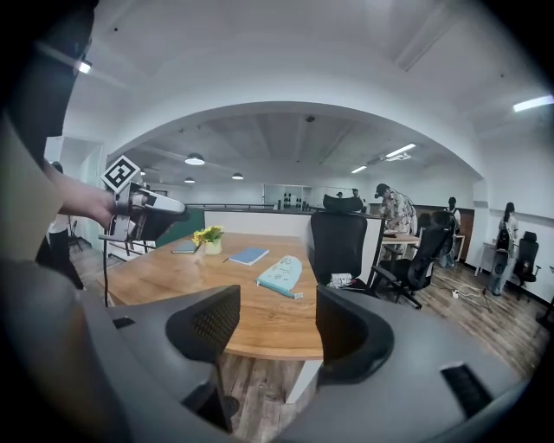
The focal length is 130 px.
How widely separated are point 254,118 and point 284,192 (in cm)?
359.7

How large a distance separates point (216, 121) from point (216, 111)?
2.222 meters

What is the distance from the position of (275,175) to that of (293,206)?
1702 mm

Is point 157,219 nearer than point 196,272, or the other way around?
point 157,219

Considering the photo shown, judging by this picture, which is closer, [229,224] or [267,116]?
[229,224]

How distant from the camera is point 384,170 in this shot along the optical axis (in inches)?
154.96

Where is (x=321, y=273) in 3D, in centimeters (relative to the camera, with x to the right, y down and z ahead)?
(35.5, 43.0, 102.7)

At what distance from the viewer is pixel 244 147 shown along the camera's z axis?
4.249 m

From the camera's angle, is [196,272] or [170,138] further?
[170,138]

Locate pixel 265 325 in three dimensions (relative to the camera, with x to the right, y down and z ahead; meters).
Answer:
(-0.036, 0.269, 0.289)

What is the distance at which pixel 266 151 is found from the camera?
15.407 ft

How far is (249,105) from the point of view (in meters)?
1.109

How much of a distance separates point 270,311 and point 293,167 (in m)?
5.933

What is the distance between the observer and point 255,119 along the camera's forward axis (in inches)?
111.30

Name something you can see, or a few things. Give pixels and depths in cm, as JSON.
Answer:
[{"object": "pouch", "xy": [281, 275], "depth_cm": 48.1}]

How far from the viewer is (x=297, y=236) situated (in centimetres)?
116.8

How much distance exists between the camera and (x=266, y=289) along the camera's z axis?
1.454 ft

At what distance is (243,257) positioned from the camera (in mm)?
691
